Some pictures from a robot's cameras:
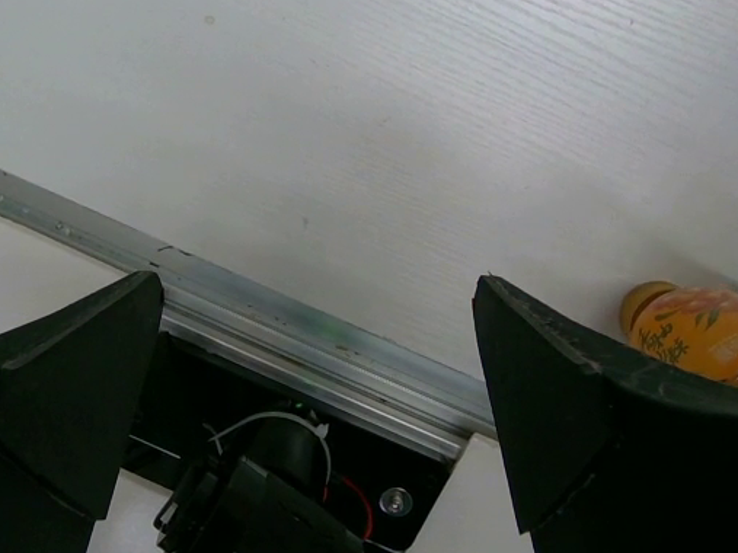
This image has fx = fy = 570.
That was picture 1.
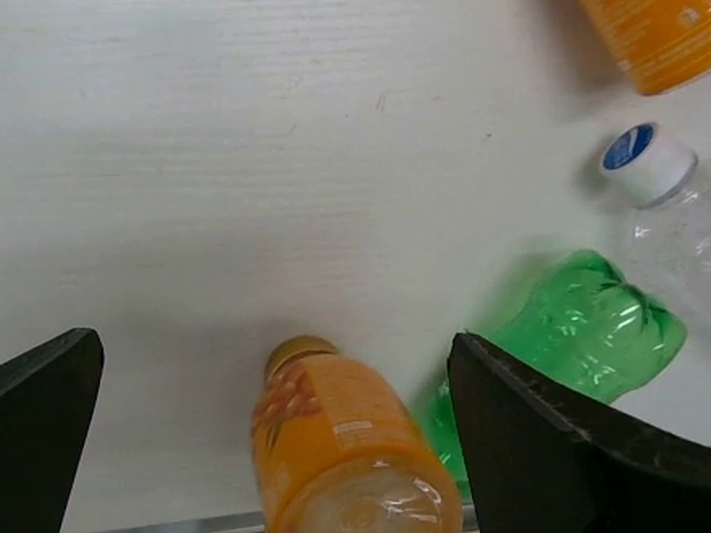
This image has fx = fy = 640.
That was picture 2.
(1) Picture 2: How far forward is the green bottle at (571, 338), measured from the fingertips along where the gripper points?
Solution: Approx. 6.4 centimetres.
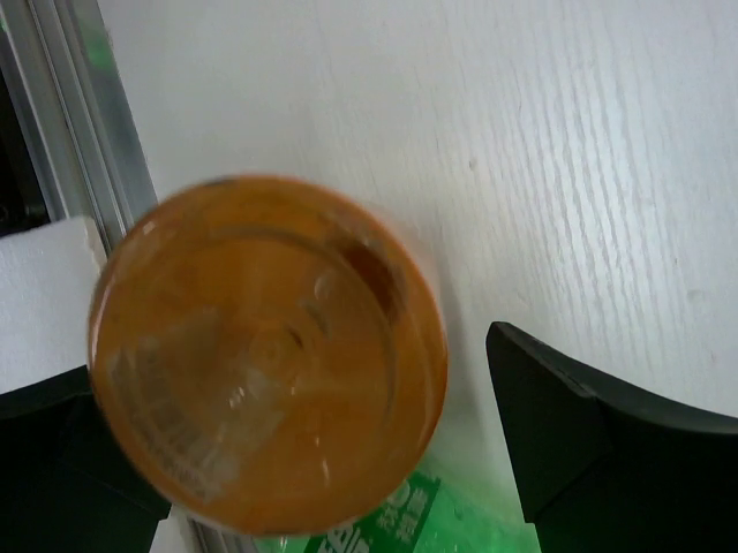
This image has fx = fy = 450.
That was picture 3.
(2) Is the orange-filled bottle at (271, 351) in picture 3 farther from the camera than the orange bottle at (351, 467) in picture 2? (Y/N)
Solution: N.
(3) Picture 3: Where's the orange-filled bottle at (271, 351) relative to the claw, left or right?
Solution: Left.
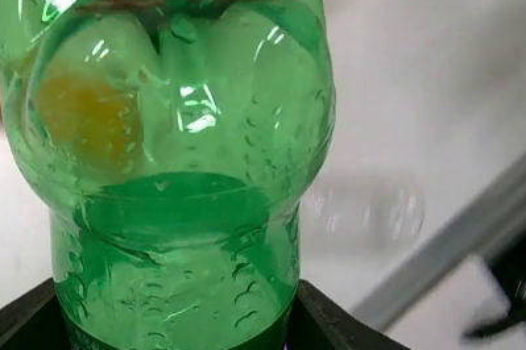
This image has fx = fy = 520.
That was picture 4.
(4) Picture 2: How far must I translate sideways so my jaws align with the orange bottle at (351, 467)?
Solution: 2.2 centimetres to the right.
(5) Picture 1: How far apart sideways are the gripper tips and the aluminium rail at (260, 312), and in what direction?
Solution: 4.1 centimetres to the left.
